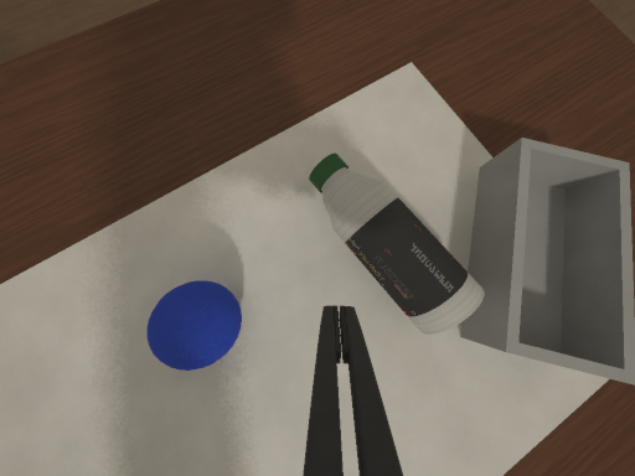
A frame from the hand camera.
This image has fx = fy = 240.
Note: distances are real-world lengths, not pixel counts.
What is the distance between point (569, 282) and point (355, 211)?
18.8 centimeters
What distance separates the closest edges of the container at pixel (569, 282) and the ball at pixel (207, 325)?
17.0 centimeters
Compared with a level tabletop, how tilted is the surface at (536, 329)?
0 deg
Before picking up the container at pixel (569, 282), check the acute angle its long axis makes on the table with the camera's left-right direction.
76 deg
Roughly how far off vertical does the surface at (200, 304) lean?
52 deg
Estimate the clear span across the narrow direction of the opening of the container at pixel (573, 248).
6.6 centimeters
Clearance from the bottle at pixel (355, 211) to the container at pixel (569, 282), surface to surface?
1.2 centimeters
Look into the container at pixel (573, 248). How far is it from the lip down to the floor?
3.8 centimeters
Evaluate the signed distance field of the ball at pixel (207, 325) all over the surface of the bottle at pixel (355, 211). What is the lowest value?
8.7 centimeters
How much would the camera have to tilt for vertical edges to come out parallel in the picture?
78 deg
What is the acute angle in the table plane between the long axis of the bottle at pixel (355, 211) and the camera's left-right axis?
51 deg
